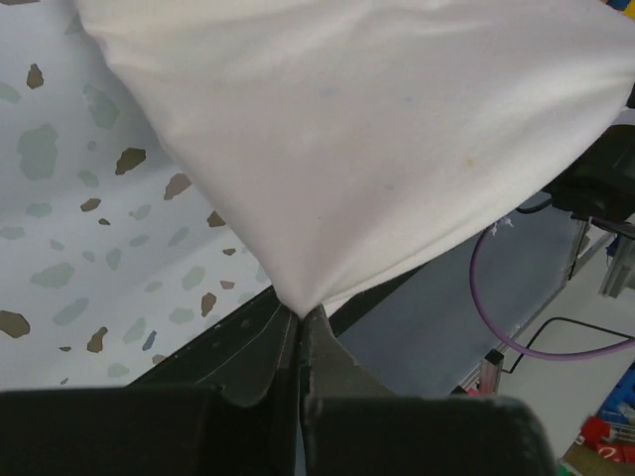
Tell me: the point at (617, 378) or the point at (52, 162), which is nearer the camera?
Answer: point at (52, 162)
Now find how far the point at (60, 423) is from the point at (469, 196). Report lengths in millimeters. Number only.
Answer: 169
Which is at less depth: the point at (315, 96) or the point at (571, 428)?
Answer: point at (315, 96)
